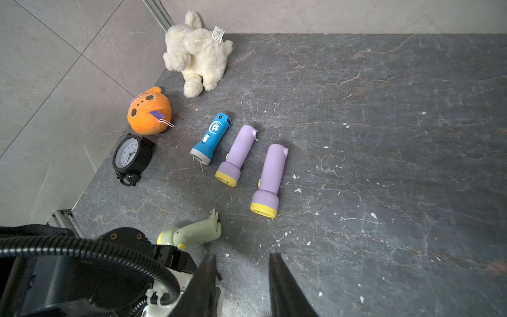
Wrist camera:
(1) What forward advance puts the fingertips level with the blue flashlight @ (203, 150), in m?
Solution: It's 0.283 meters.
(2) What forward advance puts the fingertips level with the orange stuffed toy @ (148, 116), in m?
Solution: It's 0.375 meters.
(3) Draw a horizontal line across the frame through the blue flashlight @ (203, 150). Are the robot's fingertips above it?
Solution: Nope.
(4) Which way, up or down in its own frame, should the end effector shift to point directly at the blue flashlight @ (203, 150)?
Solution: For pointing at the blue flashlight @ (203, 150), the required vertical shift in gripper coordinates is down.
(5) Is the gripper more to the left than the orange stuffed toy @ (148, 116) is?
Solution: Nope
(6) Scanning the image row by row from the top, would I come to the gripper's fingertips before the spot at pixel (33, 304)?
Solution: Yep.
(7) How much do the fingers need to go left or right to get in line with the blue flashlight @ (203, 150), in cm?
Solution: 9.0 centimeters to the left to line up with the blue flashlight @ (203, 150).
